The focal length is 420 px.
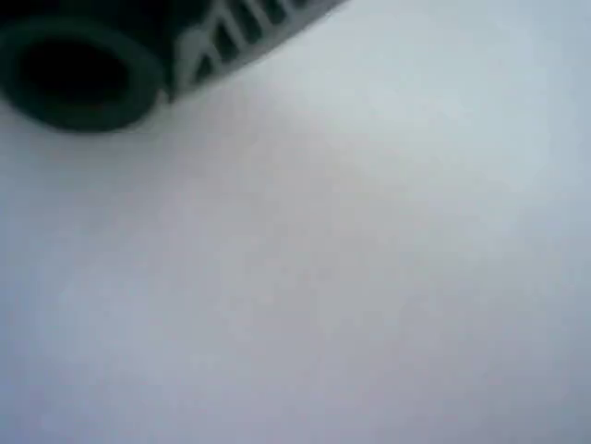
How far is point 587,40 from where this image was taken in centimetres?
10.3

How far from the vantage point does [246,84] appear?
11.2cm

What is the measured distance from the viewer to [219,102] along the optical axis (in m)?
0.115

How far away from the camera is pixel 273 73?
110 mm

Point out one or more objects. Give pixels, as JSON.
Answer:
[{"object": "black sleeve", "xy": [75, 78]}]
